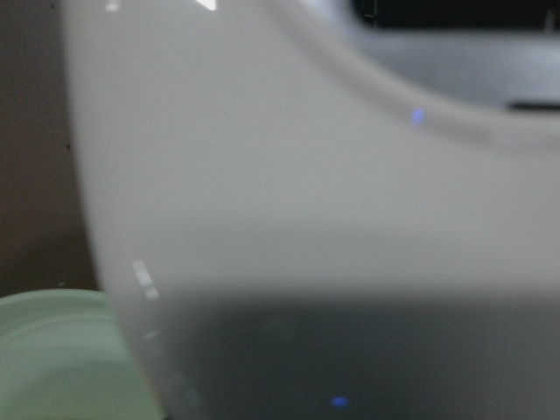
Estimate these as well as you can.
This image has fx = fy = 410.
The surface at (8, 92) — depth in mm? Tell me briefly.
196 millimeters.
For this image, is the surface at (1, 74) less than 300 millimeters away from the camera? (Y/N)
Y
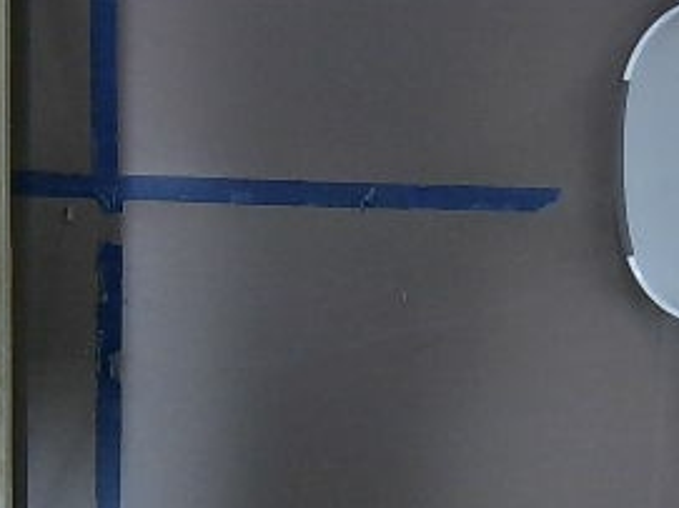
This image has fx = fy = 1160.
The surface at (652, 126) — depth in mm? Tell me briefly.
457 millimeters.
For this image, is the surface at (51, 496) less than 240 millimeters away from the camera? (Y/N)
N
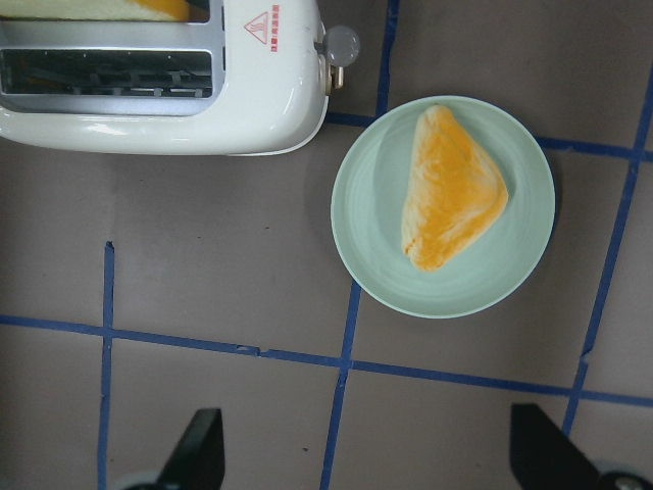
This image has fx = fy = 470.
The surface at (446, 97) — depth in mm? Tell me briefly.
407 millimeters.
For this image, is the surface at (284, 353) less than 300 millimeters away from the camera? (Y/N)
N
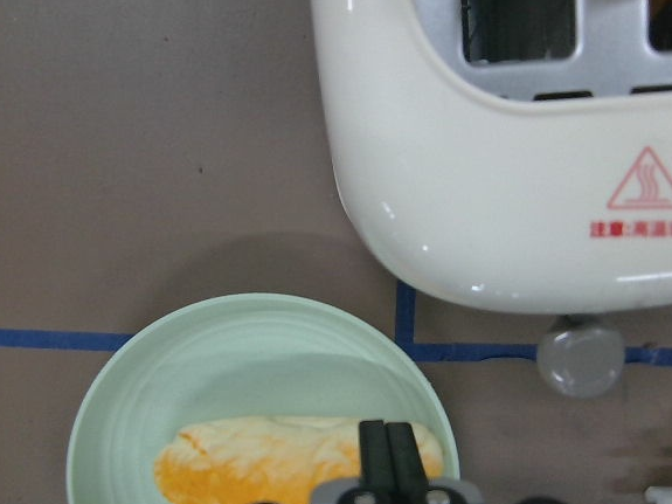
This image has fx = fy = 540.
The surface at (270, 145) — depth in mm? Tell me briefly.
282 millimeters.
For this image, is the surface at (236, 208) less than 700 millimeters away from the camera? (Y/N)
Y
